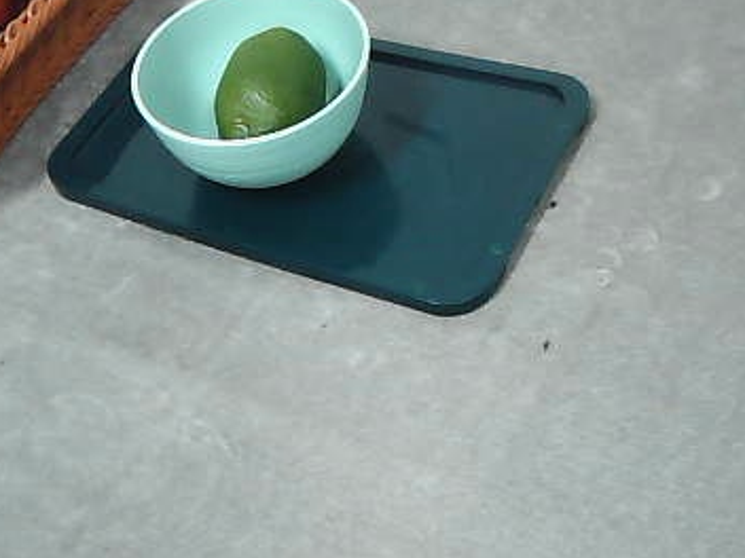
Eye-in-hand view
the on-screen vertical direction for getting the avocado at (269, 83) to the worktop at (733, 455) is down
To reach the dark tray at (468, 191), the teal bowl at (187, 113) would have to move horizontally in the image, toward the right.
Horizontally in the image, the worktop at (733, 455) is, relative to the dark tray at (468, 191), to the right.
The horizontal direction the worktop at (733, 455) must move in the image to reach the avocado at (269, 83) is left.
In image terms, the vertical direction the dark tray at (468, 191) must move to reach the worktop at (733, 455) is down.
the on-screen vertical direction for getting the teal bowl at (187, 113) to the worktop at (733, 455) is down
